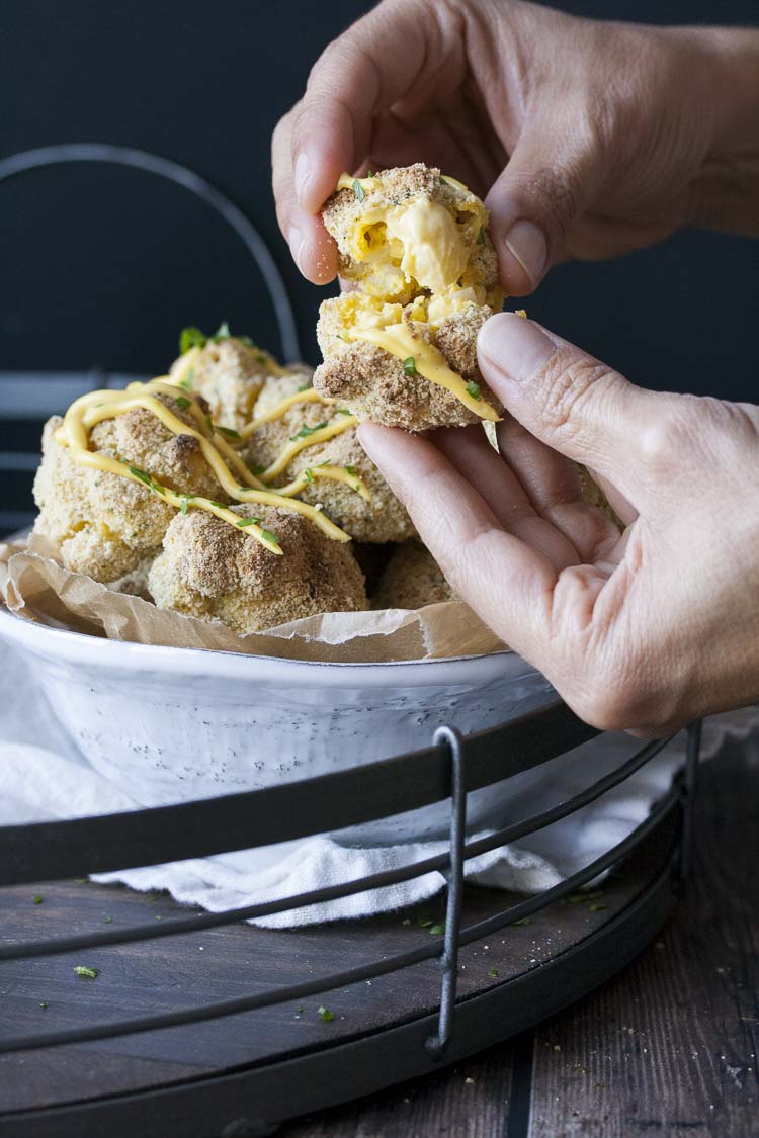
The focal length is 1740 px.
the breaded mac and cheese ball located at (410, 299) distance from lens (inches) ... 18.3
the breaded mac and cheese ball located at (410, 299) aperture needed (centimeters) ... 4.6
